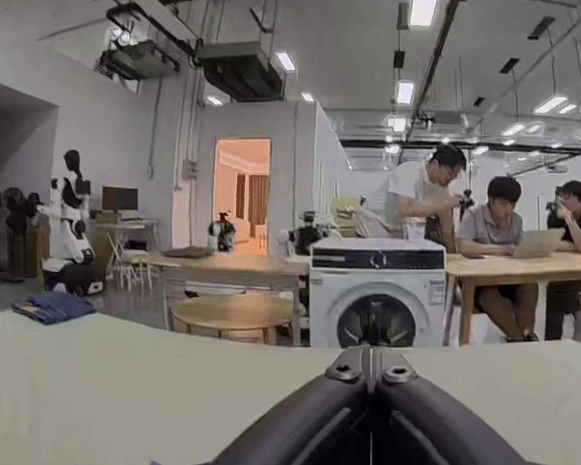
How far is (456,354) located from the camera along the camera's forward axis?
3.193ft

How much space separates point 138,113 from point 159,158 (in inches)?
37.39

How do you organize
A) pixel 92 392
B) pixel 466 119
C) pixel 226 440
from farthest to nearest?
pixel 466 119 → pixel 92 392 → pixel 226 440

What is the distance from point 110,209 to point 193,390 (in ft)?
17.208

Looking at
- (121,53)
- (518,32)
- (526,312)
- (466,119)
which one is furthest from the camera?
(466,119)

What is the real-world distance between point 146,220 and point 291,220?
101.49 inches

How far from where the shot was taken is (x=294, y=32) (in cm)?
774.6

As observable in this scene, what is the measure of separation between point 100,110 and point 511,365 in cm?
630.2

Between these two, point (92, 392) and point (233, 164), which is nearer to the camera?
point (92, 392)

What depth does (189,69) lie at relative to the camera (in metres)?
6.370

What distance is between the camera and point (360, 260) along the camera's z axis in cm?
153.1

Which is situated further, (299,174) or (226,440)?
(299,174)

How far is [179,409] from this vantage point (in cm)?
70.5

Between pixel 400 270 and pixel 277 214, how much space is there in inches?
210.56

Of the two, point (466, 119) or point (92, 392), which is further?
point (466, 119)

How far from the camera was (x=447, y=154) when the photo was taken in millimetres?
2088

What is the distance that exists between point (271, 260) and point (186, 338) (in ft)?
2.904

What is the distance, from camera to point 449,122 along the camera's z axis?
27.252 feet

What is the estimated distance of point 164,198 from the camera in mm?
6389

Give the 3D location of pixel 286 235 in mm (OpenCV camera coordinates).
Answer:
(-38, 26, 3139)

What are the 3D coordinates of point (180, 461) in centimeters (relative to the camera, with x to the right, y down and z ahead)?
(-20.0, 38.1, 52.7)

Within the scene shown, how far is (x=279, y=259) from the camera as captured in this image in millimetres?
1992

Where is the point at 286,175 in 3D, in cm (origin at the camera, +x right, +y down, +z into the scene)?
(-9.0, -105.2, 670.8)
